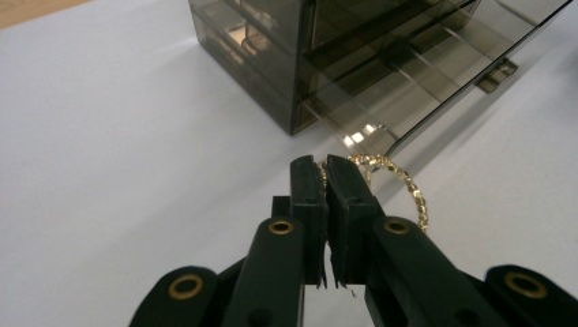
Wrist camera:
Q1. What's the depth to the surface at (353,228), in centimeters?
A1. 7.5 cm.

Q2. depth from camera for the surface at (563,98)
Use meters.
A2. 0.257 m.

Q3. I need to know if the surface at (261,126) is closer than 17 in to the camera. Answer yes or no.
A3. Yes.

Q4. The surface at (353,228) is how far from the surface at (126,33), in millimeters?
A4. 290 mm.

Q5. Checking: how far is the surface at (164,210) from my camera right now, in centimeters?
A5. 18.5 cm.

